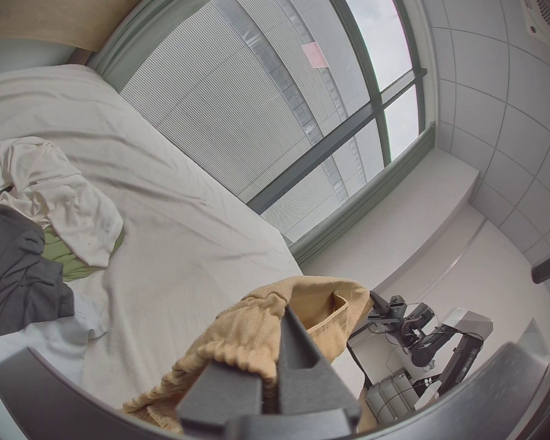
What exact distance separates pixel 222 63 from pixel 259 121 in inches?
18.72

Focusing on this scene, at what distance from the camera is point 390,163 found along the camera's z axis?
72.54 inches

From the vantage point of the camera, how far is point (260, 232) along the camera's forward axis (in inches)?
47.04

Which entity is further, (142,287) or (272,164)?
(272,164)

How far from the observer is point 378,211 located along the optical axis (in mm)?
2029

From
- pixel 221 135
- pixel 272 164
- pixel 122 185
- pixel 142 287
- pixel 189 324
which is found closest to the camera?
pixel 142 287

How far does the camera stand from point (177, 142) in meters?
0.976

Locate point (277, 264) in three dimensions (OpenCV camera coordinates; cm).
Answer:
(1.8, 26.9, 104.1)

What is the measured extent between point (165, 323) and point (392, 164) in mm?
2413

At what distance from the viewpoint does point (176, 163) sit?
2.465ft

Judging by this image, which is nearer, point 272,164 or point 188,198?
point 188,198

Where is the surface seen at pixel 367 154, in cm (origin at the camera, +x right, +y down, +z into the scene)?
(102.0, -70.9, 171.8)

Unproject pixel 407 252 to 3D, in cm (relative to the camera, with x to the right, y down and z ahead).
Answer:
(149.3, 38.2, 168.8)

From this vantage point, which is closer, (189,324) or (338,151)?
(189,324)

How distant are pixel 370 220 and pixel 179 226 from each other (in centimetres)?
215.1

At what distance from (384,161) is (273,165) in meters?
1.519

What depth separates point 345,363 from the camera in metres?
0.775

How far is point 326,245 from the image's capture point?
6.960ft

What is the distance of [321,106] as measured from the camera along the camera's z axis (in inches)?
49.61

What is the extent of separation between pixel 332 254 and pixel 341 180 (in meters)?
0.905

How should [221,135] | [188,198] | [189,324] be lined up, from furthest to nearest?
[221,135] > [188,198] > [189,324]

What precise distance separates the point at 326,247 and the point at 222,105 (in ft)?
6.225

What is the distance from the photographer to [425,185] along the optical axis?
6.019 feet
